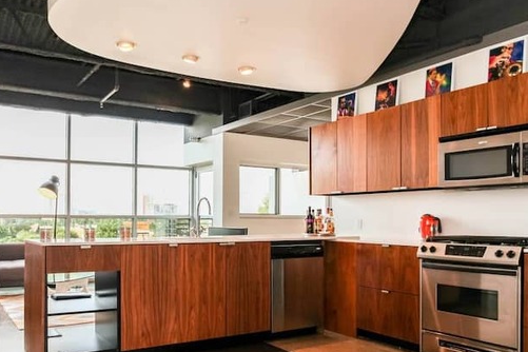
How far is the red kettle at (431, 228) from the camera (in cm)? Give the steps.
Edge pixels: (426, 213), (426, 239)
Real size ≈ 24.4 cm
Size in pixels = 239 − 213 = 26 px
Focal length ≈ 480 px
Distance = focal length × real size / size in pixels = 480 × 24.4 / 26 = 450.5 cm
